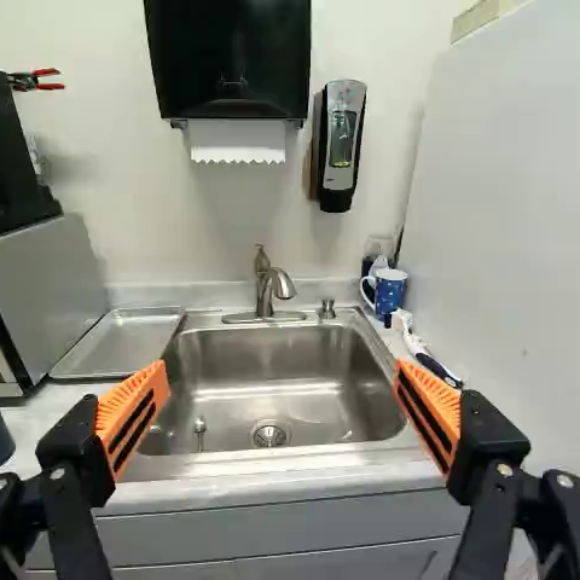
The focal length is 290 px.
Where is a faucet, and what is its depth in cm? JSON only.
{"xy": [273, 280], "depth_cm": 67.7}
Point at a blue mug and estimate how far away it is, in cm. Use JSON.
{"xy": [389, 280], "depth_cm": 80.3}
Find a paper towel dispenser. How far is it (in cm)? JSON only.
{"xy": [231, 59], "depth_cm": 51.8}
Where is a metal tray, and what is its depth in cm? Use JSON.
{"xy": [131, 337], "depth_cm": 80.4}
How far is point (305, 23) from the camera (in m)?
0.507
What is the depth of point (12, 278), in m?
0.540
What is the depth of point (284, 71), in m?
0.536
